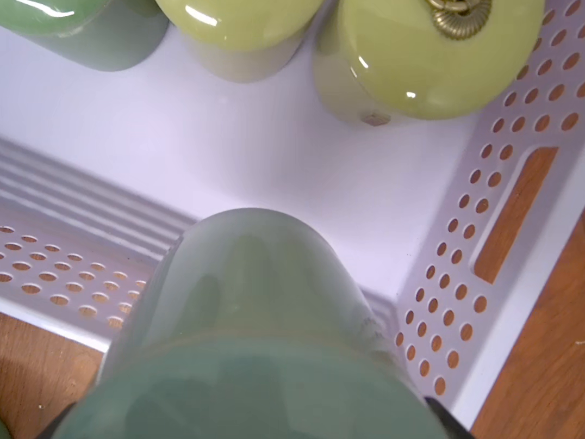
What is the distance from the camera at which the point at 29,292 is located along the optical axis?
0.17 meters

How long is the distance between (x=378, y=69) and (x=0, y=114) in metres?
0.23

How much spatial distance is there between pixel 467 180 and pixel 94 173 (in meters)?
0.23

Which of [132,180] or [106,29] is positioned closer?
[106,29]

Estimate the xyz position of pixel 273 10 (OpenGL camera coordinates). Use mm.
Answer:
(-8, 76, -142)

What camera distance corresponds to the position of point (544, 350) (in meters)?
0.28

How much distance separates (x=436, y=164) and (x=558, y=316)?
13.5 centimetres

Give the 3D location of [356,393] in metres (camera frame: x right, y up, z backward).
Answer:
(0.010, -0.027, -0.062)

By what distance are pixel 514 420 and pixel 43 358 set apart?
34.2 cm

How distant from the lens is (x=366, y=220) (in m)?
0.25

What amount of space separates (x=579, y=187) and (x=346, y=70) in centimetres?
11.2

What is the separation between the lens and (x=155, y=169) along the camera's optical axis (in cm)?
22.9

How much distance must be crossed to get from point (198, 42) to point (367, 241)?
15.8 cm

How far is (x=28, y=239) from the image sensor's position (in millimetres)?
209

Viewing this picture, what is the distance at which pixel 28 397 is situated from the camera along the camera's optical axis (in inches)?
9.71

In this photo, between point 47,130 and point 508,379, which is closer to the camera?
point 47,130

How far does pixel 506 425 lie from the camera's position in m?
0.29

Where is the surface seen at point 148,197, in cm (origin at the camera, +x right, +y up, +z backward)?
(-9.5, 1.4, -23.2)

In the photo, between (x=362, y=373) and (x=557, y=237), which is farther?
(x=557, y=237)

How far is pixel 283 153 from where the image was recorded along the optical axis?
0.24 metres

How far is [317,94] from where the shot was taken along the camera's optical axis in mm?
232

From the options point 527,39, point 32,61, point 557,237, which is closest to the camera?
point 527,39

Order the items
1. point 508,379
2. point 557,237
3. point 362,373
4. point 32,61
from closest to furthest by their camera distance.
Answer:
1. point 362,373
2. point 557,237
3. point 32,61
4. point 508,379
